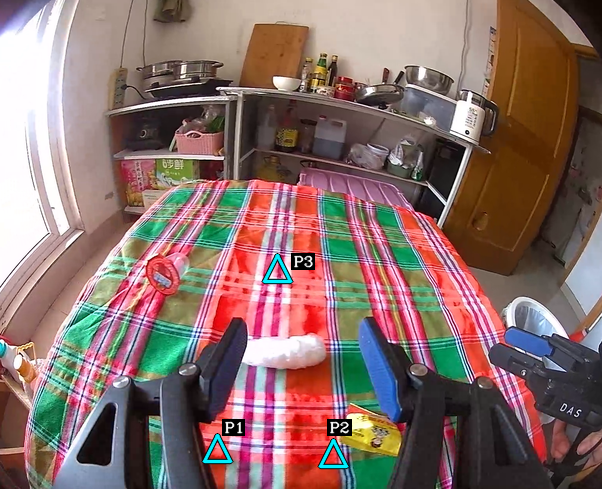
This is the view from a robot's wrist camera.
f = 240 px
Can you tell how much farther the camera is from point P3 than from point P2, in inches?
~6.6 inches
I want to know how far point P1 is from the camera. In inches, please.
~4.8 inches
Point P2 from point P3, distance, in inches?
~8.6 inches
